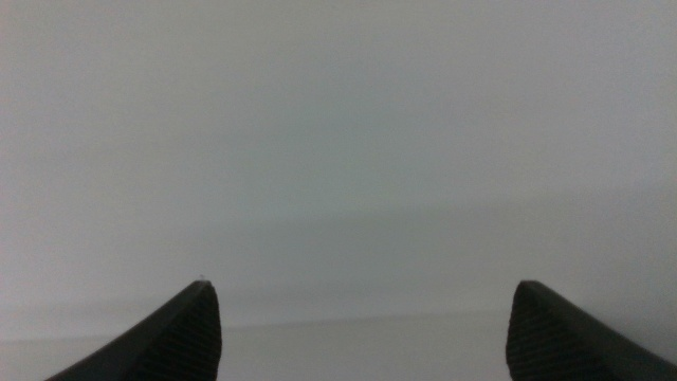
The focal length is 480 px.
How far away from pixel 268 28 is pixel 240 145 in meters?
0.143

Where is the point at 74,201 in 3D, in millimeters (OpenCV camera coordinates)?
(-342, 12, 639)

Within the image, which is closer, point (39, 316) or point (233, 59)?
point (233, 59)

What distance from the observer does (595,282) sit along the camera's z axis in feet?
2.073

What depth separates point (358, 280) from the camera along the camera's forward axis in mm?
657

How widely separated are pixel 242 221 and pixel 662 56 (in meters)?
0.529

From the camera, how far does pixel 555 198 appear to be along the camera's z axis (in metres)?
0.594

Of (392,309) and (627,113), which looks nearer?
(627,113)

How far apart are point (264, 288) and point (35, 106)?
0.372 metres

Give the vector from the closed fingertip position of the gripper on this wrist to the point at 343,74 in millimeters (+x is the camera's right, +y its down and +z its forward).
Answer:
(6, -170, 437)

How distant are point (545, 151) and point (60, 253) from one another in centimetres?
65.6

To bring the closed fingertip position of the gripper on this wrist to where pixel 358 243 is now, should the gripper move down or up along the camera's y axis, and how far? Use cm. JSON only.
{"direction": "down", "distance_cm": 3.6}

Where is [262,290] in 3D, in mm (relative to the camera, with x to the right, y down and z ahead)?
(-97, 138, 676)

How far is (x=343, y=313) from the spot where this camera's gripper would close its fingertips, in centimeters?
57.7

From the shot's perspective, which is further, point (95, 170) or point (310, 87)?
point (95, 170)

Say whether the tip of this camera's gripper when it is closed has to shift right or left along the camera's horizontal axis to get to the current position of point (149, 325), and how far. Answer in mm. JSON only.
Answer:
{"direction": "left", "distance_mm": 42}

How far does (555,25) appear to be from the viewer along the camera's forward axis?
0.524 metres

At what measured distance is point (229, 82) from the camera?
565mm

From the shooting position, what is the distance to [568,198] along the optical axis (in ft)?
1.946

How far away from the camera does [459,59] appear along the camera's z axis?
54.5 cm

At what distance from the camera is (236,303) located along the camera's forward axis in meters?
0.689

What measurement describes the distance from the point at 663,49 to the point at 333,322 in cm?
52.5

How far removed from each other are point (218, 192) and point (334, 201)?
0.151 metres

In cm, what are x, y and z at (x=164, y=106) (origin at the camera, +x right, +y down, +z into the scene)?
(-20.2, -10.5, 58.0)

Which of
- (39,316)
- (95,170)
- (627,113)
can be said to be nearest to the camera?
(627,113)

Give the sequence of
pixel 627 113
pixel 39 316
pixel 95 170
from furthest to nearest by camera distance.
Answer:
pixel 39 316, pixel 95 170, pixel 627 113

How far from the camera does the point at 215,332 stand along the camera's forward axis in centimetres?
11.5
